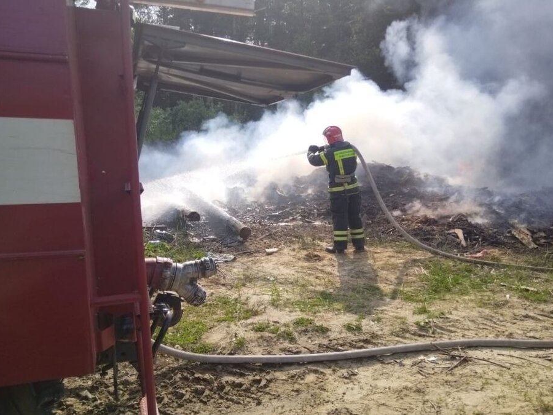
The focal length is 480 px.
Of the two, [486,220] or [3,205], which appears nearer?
[3,205]

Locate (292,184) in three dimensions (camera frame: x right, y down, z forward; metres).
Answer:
(0.42, -0.58, 12.14)

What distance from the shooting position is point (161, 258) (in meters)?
2.87

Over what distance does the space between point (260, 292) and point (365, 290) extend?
1.30 m

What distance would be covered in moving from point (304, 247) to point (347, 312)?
3068 millimetres

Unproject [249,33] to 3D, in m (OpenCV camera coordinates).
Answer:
(-1.47, -9.43, 25.88)

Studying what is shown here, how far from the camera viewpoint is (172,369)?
3.86 meters

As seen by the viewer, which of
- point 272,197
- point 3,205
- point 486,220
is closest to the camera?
point 3,205

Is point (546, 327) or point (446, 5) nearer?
point (546, 327)

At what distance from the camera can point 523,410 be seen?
3200 millimetres

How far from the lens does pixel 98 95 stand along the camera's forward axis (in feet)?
7.66

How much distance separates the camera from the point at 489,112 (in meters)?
14.4

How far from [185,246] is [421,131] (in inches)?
351

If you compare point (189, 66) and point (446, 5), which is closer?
point (189, 66)

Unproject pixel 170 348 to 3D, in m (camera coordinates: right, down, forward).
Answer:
(-0.84, 1.12, 3.80)

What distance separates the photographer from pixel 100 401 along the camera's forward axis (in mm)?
3451

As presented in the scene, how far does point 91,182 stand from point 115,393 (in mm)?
1175

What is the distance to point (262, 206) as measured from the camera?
11.0 metres

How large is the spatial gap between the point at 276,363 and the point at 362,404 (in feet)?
2.67

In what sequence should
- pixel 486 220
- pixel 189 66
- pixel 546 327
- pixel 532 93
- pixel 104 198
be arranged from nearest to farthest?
pixel 104 198
pixel 189 66
pixel 546 327
pixel 486 220
pixel 532 93

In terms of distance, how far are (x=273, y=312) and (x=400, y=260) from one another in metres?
2.93

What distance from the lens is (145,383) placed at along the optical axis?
231 centimetres

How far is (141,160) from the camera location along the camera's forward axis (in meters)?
16.4
